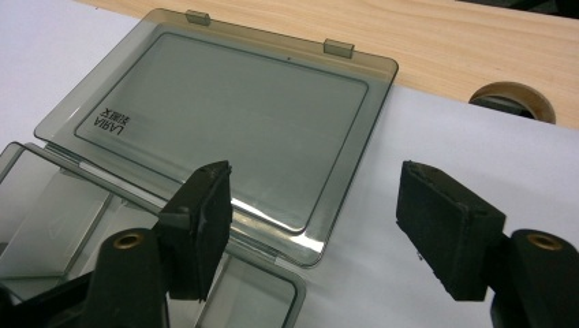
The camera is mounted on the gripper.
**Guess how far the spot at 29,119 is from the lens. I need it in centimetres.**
About 24 cm

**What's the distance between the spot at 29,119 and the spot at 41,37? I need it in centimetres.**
About 9 cm

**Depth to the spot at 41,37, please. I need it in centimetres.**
About 27 cm

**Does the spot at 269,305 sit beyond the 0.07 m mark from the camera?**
Yes

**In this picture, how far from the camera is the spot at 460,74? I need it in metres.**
About 0.21 m

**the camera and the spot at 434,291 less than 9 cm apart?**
No

